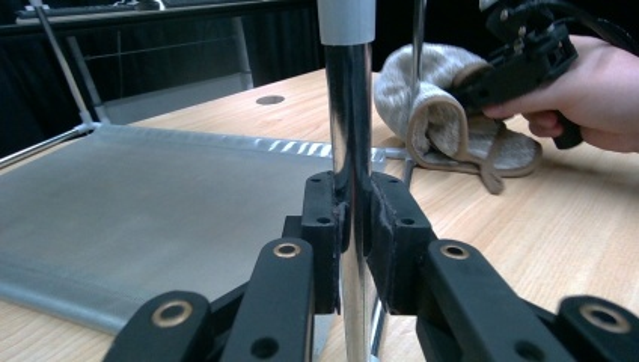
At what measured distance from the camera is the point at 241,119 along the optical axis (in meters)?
0.49

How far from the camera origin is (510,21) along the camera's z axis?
285 millimetres

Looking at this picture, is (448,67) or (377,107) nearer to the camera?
(448,67)

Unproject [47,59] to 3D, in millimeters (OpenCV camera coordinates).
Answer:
(-1215, -545, 1447)

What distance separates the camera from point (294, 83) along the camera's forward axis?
2.133 feet

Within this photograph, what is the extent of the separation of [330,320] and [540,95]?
0.26m

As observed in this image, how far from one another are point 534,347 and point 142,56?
6.471 ft

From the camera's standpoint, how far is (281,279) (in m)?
0.06

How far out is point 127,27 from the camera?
3.778ft

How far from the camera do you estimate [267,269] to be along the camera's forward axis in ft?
0.21

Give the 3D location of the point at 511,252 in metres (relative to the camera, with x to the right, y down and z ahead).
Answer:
(0.140, 0.052, 0.238)

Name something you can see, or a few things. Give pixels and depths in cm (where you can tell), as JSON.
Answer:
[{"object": "grey mesh shelf", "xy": [152, 187]}, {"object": "upright chrome post", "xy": [347, 113], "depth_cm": 8.4}, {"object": "towel", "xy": [443, 113], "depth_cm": 32.1}]

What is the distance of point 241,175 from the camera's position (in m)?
0.35

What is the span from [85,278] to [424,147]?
0.32 m

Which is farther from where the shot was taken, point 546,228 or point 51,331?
point 546,228

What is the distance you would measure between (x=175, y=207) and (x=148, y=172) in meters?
0.09

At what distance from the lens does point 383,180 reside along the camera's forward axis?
0.11m

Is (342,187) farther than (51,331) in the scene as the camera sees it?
No
